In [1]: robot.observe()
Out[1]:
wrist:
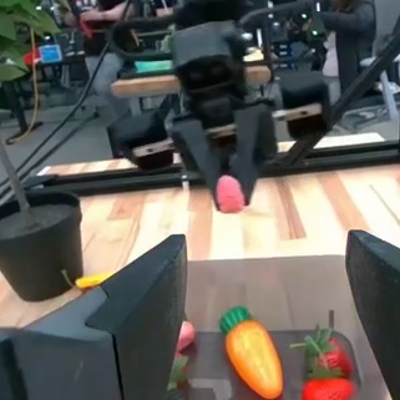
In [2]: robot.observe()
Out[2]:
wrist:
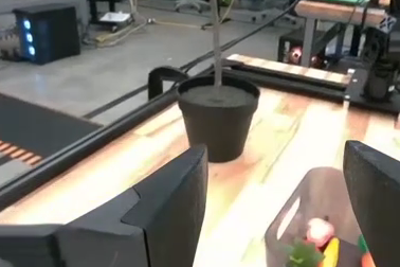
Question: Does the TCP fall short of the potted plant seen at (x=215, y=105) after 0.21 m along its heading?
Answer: yes

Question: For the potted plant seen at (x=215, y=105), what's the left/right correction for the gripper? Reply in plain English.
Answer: Roughly 0.049 m to the left.

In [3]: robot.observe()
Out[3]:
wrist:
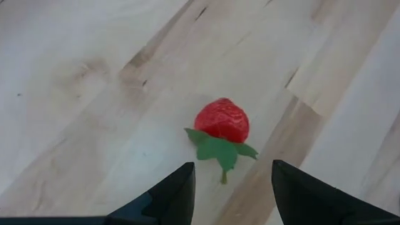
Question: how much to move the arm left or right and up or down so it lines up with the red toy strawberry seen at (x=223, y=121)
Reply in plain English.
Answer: Needs 0.004 m to the left and 0.017 m up to point at the red toy strawberry seen at (x=223, y=121).

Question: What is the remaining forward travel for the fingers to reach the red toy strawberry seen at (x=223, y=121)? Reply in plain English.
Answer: 0.024 m more.

